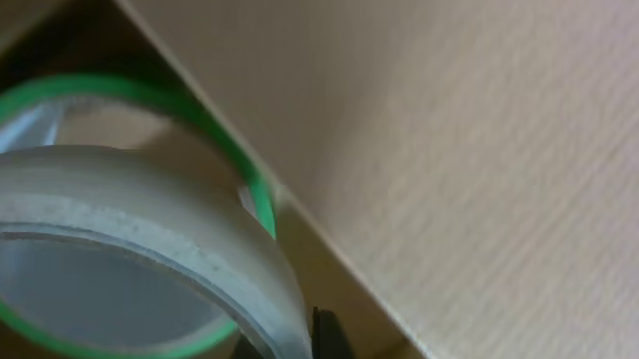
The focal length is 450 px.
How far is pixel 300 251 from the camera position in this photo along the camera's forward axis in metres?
0.187

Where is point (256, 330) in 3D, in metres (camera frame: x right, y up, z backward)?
(-0.010, -0.025, -0.073)

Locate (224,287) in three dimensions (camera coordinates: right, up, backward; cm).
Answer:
(-1.5, -1.7, -7.1)

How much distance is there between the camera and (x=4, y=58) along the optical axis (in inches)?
5.78

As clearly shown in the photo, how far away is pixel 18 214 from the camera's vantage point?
0.066m

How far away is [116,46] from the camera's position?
14.9 cm

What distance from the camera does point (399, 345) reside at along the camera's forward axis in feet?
0.683

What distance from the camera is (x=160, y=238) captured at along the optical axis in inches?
2.69

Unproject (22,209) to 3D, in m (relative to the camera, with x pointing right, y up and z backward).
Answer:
(-0.045, -0.005, -0.066)

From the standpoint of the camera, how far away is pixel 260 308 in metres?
0.073

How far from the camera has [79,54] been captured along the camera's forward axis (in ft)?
0.488

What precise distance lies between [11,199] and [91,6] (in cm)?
10.3

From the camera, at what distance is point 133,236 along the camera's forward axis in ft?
0.222
